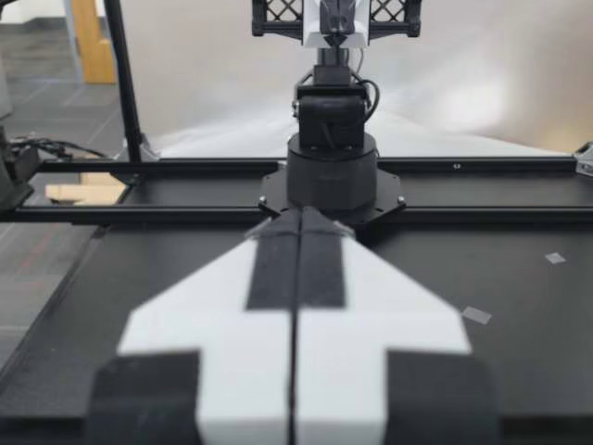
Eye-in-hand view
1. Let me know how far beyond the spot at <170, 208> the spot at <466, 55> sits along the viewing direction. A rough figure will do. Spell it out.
Sixteen centimetres
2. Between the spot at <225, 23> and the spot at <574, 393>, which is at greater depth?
The spot at <225, 23>
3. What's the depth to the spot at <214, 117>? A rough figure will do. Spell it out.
One hundred four centimetres
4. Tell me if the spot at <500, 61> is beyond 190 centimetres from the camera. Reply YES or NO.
NO
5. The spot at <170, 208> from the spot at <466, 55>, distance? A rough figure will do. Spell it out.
Fifty-seven centimetres
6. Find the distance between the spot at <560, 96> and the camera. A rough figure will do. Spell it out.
One hundred three centimetres
